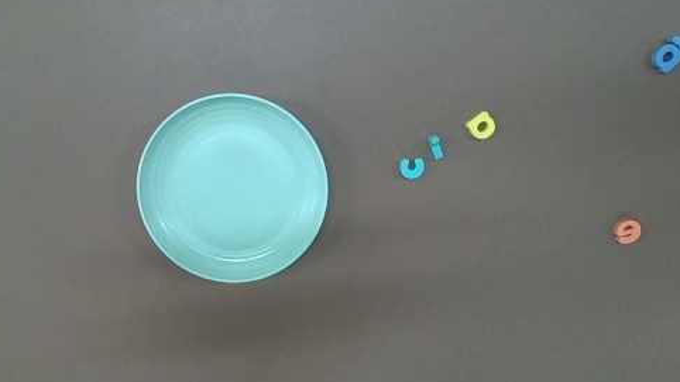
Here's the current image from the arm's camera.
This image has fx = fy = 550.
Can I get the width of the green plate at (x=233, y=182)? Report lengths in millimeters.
Close to 197 millimeters.

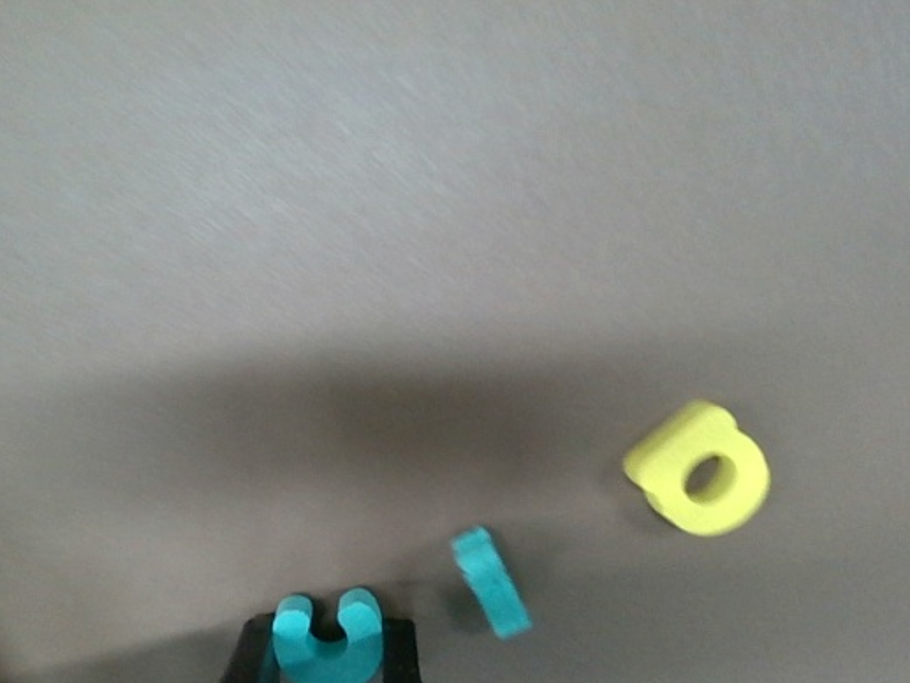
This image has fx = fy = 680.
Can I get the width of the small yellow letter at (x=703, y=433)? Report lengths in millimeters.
Close to 25 millimeters.

